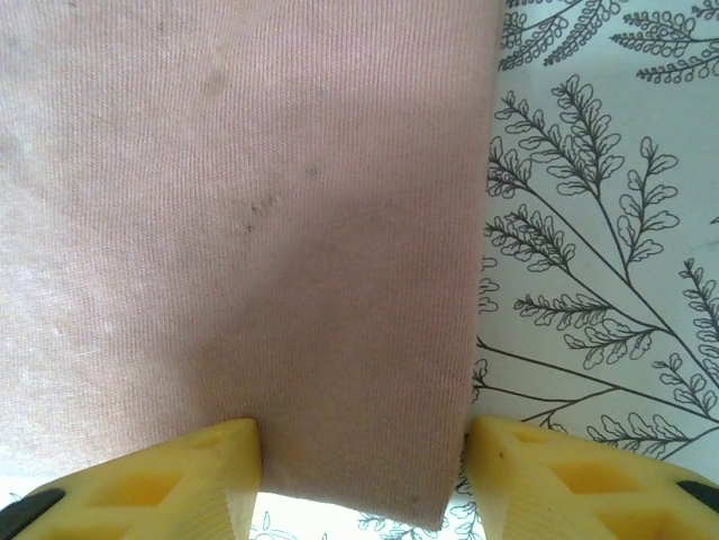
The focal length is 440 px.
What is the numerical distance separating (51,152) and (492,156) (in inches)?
3.65

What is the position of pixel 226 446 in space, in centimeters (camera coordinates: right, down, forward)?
(-2.4, 3.1, 7.7)

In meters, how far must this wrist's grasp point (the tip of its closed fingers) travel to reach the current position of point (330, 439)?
0.008

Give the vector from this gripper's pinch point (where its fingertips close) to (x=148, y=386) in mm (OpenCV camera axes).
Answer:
(-48, -10, 1)

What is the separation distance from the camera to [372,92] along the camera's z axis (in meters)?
0.082

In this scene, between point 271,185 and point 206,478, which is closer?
point 206,478

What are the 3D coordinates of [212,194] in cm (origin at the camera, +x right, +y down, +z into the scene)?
(-3.0, -1.5, 8.9)

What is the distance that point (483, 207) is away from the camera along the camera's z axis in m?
0.083

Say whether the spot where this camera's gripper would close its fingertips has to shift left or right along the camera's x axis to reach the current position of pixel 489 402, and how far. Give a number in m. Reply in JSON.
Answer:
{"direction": "right", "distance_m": 0.025}

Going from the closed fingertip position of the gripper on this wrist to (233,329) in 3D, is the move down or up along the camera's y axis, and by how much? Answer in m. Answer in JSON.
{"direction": "up", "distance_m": 0.023}

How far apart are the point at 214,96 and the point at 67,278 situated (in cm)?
5.1

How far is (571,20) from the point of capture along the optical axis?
0.256ft

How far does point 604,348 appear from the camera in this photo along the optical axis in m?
0.085

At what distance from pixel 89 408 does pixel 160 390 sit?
1.8 cm

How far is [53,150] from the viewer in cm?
9.4

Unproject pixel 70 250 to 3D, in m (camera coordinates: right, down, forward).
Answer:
(-0.064, -0.004, 0.095)

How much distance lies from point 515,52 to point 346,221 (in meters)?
0.044

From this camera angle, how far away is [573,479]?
7.2 cm

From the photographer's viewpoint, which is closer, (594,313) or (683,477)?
(683,477)

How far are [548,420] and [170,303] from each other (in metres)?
0.082

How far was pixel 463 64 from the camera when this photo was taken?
8.0cm

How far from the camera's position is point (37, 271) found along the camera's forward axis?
0.096m

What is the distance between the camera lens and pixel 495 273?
0.086 metres

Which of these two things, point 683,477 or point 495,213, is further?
point 495,213

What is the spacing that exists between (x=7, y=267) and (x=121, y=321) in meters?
0.030
